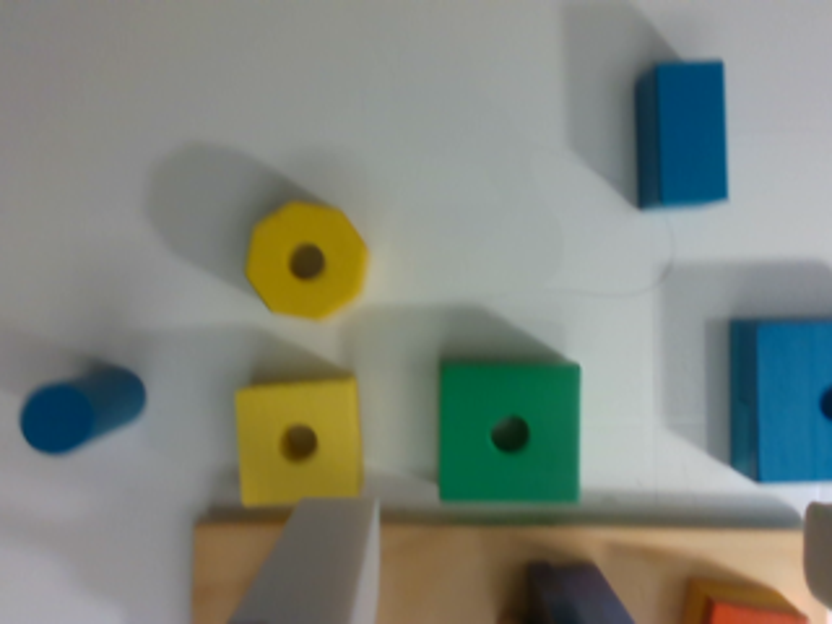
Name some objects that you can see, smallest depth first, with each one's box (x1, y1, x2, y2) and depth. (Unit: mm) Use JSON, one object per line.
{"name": "blue rectangular block", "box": [528, 562, 634, 624], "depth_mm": 322}
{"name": "blue square block", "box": [634, 62, 728, 208], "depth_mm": 337}
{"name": "blue square block", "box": [731, 320, 832, 484], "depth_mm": 340}
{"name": "yellow square block", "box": [684, 577, 801, 624], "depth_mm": 346}
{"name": "green square block", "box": [439, 361, 580, 502], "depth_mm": 348}
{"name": "wooden board", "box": [192, 523, 827, 624], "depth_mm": 360}
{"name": "yellow octagonal block", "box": [247, 203, 369, 320], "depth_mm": 361}

